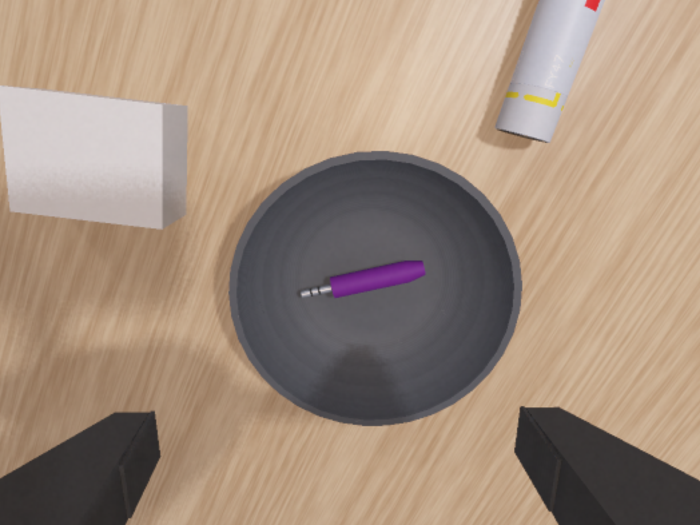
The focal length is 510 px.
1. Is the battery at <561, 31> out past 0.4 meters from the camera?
no
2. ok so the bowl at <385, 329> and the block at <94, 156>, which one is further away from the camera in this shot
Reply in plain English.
I think the bowl.
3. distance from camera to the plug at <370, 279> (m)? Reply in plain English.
Close to 0.210 meters.
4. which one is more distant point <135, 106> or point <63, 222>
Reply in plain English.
Farther: point <63, 222>
